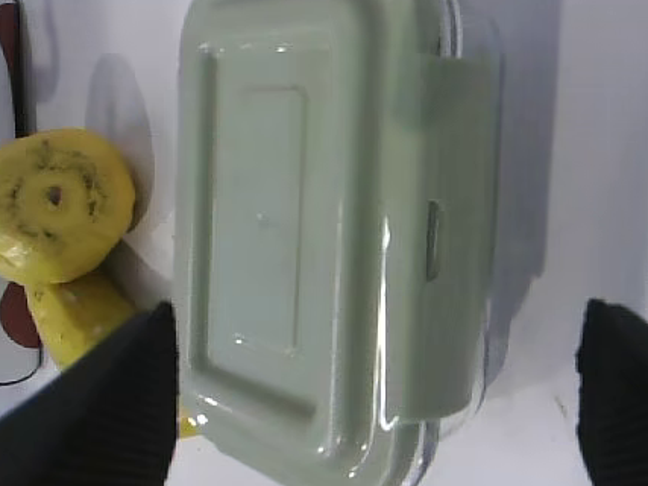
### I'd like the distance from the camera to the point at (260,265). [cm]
21.0

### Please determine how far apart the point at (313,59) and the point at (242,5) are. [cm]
3.6

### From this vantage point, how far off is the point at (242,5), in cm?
20.9

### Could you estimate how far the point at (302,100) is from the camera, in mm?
191

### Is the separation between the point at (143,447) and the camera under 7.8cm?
no

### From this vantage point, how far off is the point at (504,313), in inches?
8.7

